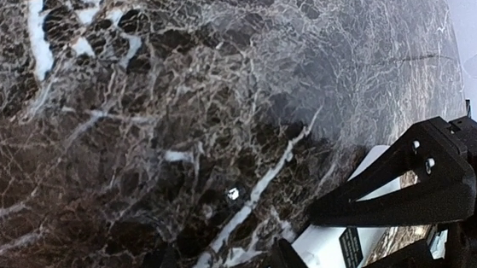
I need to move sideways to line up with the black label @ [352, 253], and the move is 7.3 cm to the right.
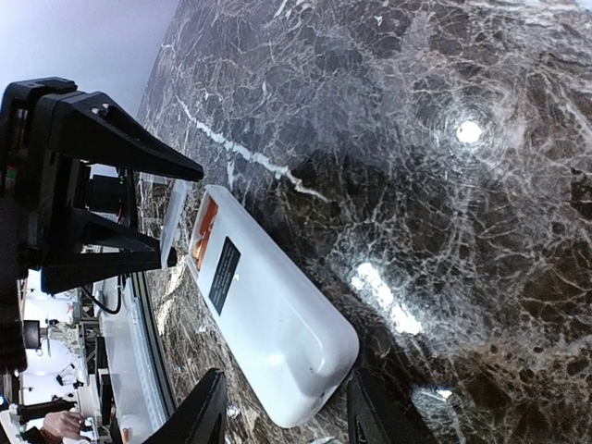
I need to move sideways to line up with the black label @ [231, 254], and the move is 2.7 cm to the left.
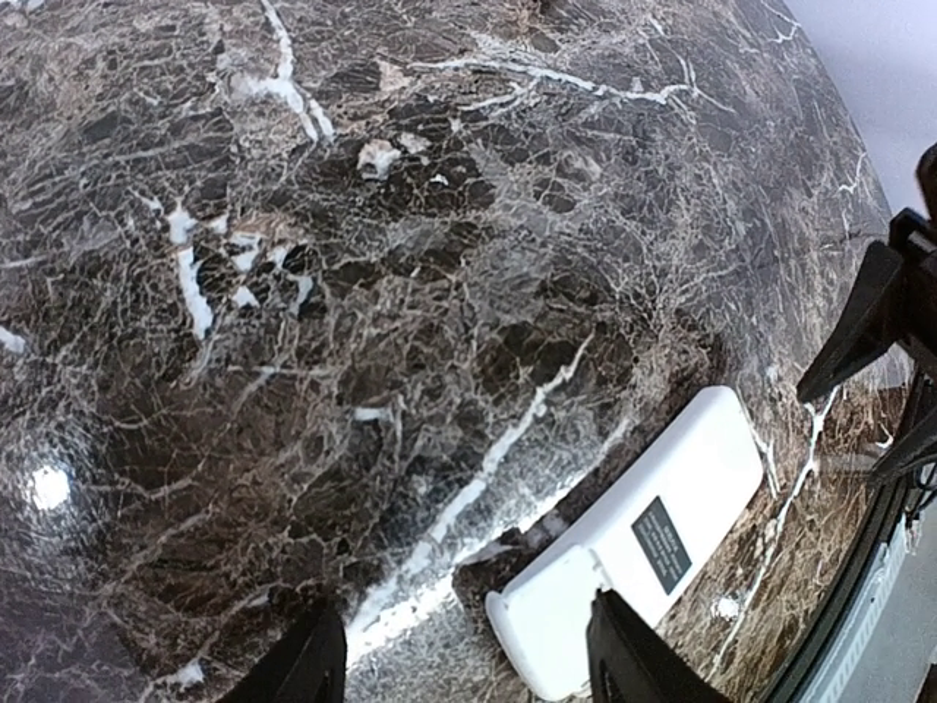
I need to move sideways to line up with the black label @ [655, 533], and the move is 6.7 cm to the right.
